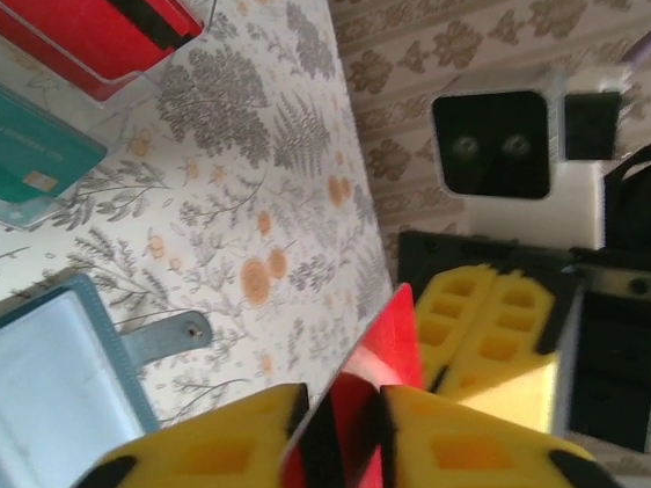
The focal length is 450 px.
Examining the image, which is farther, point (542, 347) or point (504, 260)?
point (504, 260)

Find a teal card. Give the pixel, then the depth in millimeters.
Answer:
(11,152), 175 millimeters

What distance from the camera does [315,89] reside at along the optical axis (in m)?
0.550

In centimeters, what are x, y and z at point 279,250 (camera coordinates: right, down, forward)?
(-4.2, 0.6, 41.4)

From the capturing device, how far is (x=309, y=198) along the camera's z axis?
487 mm

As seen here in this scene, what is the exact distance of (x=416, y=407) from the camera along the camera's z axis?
0.254 ft

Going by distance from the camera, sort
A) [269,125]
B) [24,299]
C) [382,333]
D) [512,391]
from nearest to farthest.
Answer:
[382,333] < [512,391] < [24,299] < [269,125]

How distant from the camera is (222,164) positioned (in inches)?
14.00

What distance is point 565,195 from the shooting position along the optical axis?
0.513 ft

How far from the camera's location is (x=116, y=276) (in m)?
0.251

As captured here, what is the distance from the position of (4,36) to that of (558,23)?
646 mm

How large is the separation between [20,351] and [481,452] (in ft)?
0.635

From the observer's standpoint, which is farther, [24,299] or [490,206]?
[24,299]

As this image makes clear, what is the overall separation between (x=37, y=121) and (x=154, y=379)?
157mm

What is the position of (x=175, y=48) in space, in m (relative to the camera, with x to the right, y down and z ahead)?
(-0.064, -0.083, 0.191)

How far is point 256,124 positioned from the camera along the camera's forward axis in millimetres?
411

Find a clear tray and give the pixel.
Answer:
(184, 19)

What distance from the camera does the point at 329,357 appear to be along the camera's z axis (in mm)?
472

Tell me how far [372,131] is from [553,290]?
61.9 cm
